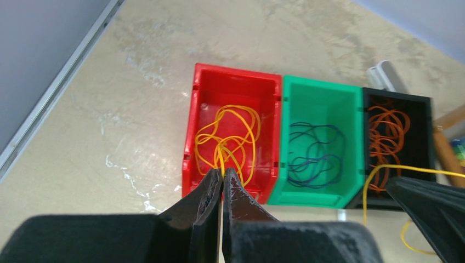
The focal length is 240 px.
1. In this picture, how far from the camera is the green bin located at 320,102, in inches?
It's roughly 15.4 in from the lens.
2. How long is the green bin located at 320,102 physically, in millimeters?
It's about 181 mm long.
